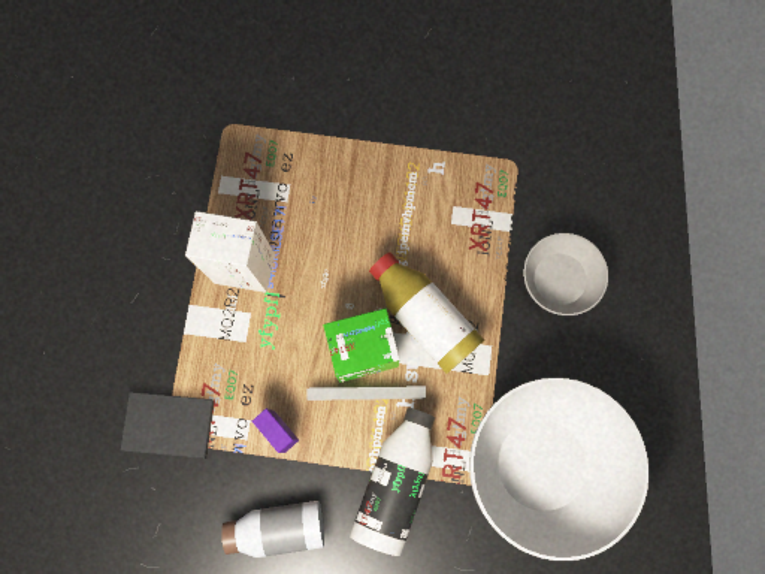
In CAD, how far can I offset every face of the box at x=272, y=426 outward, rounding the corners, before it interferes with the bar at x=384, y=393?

1.3 inches

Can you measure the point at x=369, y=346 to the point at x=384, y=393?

2.9 inches

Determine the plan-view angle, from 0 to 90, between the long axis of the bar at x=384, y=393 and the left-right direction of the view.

1 degree

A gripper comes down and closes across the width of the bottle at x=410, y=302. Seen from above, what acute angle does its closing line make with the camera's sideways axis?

41 degrees

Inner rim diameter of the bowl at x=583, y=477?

6.1 inches

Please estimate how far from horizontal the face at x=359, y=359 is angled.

1 degree

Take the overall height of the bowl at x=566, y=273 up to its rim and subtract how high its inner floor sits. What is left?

1.0 inches

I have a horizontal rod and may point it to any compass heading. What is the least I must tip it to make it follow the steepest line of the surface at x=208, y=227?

0 degrees

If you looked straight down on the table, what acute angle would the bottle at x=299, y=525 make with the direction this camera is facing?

82 degrees

